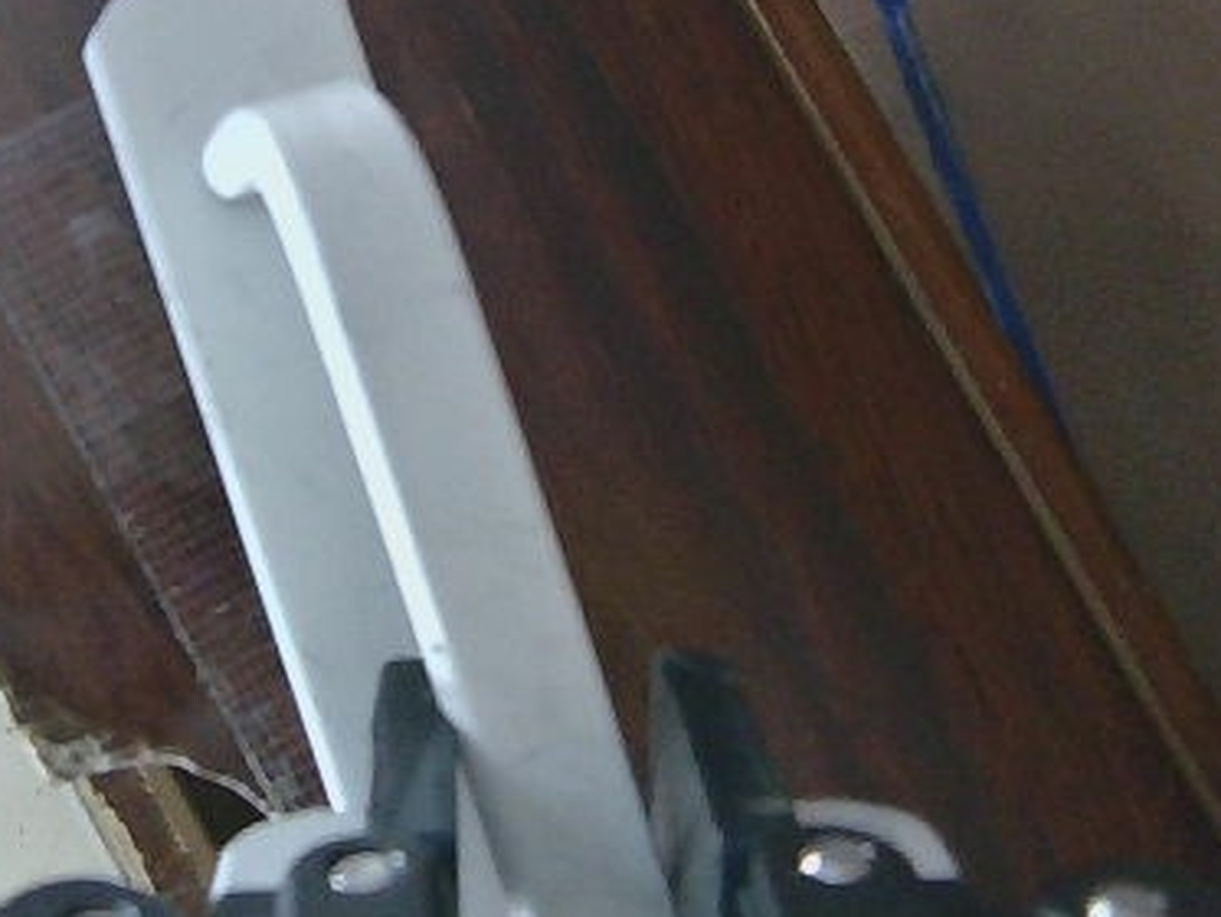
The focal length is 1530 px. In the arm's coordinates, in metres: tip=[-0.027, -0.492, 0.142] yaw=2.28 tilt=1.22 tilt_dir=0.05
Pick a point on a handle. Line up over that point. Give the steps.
Handle: at (364, 417)
Spot straight below the gripper: right of the picture
Offset right in the picture ≈ -0.025 m
Offset up in the picture ≈ 0.034 m
Picture right, in the arm's axes = (cos(yaw), sin(yaw)) = (cos(2.28), sin(2.28)) = (-0.651, 0.759)
Picture up, in the arm's axes = (-sin(yaw), cos(yaw)) = (-0.759, -0.651)
Move = offset right · picture right + offset up · picture up = -0.025 · (-0.651, 0.759) + 0.034 · (-0.759, -0.651) = (-0.010, -0.041) m
Target = tip + move = (-0.027, -0.492) + (-0.010, -0.041) = (-0.037, -0.533) m
Distance to move = √((-0.010)² + (-0.041)²) = 0.042 m
Lined up before moving (within 0.02 m)? 0.042 ≥ 0.02, so no
